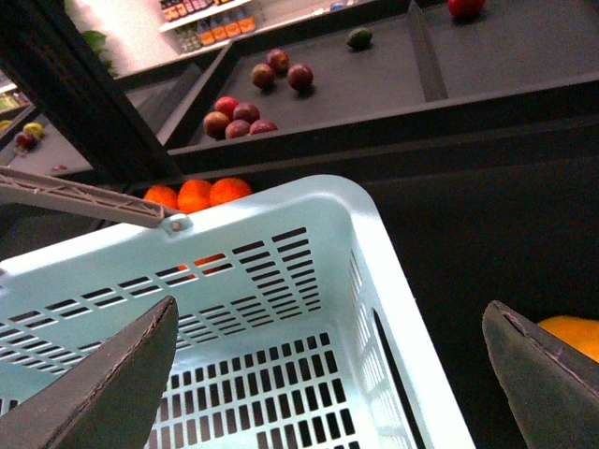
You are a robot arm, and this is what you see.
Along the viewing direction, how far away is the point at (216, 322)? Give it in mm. approximately 353 millimetres
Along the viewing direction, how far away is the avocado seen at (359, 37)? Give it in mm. approximately 1172 millimetres
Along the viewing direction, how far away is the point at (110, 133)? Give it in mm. approximately 884 millimetres
